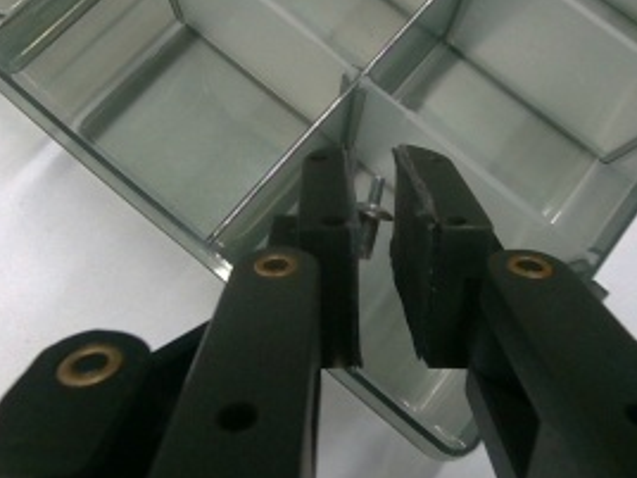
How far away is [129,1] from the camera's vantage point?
0.16 meters

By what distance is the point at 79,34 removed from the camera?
15.2 centimetres

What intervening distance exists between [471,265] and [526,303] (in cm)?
1.4

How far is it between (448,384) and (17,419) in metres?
0.11

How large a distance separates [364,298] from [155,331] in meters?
0.06

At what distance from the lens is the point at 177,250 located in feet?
0.47

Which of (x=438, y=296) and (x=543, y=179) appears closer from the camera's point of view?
(x=438, y=296)

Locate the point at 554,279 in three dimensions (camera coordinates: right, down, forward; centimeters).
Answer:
(3.4, 0.6, 7.3)

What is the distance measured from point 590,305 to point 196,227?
0.339 feet

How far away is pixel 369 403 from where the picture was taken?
0.09m

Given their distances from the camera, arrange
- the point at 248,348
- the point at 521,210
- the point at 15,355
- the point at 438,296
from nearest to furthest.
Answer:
the point at 248,348 → the point at 438,296 → the point at 521,210 → the point at 15,355

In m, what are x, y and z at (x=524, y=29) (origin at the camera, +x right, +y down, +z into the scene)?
(0.054, -0.055, 0.131)

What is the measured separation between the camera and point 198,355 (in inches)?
2.42

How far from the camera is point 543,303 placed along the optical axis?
68 millimetres

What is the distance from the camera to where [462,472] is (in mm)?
131

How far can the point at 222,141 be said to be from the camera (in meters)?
0.15

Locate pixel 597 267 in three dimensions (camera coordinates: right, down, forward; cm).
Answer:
(5.7, 0.6, 10.3)

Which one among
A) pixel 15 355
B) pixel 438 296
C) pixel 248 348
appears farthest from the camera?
pixel 15 355

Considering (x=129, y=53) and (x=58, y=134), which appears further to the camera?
(x=129, y=53)

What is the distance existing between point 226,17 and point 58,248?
0.250ft

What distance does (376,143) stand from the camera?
13.0cm

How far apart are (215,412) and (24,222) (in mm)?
115
